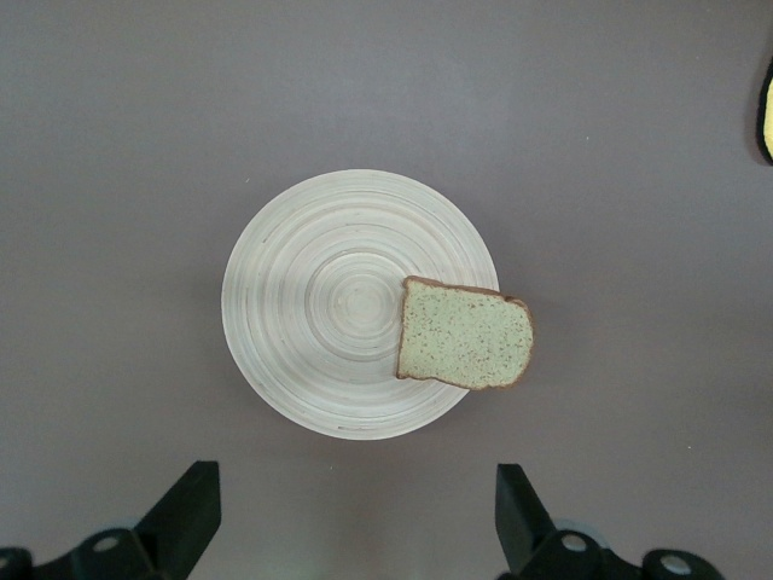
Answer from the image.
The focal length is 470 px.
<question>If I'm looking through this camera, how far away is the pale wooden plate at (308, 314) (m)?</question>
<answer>Approximately 0.530 metres.</answer>
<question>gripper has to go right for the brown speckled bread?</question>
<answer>Yes.</answer>
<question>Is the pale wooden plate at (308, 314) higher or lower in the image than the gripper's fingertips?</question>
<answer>Higher.</answer>
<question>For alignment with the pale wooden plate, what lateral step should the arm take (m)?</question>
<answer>Left by 0.083 metres.</answer>
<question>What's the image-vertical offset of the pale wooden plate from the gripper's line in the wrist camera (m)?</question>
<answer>Up by 0.008 metres.</answer>
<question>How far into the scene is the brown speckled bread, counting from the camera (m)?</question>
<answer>Approximately 0.499 metres.</answer>
